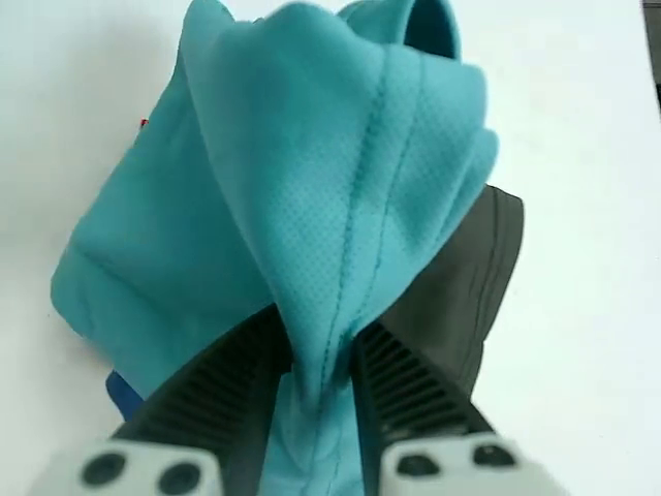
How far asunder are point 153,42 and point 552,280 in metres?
0.286

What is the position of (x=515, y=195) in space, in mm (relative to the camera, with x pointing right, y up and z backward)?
(125, 30, -309)

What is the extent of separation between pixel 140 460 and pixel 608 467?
362 millimetres

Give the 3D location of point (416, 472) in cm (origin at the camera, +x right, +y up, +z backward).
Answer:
(1.4, -3.6, -7.4)

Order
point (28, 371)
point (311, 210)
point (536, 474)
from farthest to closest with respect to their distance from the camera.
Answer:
point (28, 371) > point (311, 210) > point (536, 474)

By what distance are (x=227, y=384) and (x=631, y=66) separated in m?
0.372

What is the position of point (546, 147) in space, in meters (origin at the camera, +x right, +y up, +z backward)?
(0.147, 0.062, -0.313)

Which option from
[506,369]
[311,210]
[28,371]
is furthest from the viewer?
[506,369]

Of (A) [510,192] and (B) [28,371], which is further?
(A) [510,192]

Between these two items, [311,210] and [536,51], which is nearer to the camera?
[311,210]

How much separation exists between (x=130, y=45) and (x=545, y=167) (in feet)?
0.873

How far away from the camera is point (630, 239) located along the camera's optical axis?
0.334m

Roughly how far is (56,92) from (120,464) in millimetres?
243

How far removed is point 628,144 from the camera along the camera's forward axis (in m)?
0.334

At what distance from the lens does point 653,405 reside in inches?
13.27

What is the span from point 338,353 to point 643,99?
0.345m

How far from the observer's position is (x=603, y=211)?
32.2 cm

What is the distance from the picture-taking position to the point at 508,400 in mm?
306

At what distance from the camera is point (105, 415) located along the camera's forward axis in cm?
25.8

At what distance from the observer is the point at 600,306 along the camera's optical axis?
320mm

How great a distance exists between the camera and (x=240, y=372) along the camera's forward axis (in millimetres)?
102

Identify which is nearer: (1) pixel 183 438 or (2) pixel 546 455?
(1) pixel 183 438

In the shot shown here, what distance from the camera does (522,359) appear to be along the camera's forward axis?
1.011 feet
